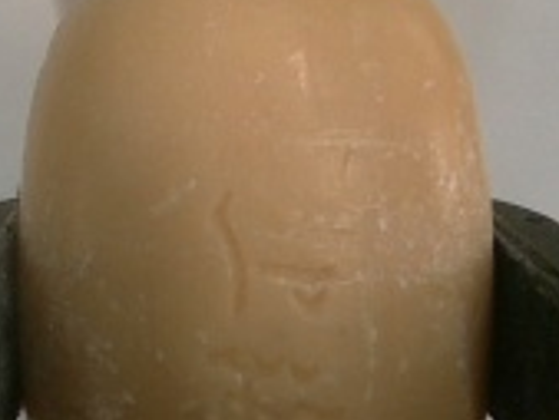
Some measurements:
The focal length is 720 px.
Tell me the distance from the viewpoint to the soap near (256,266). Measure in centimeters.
Looks like 6.8 cm.
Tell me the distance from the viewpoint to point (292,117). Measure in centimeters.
Looks like 6.9 cm.
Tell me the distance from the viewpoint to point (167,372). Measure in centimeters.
Looks like 6.8 cm.
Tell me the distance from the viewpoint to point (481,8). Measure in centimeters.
Looks like 20.8 cm.
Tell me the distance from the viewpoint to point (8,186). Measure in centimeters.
Looks like 17.4 cm.
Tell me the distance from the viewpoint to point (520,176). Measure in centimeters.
Looks like 20.9 cm.
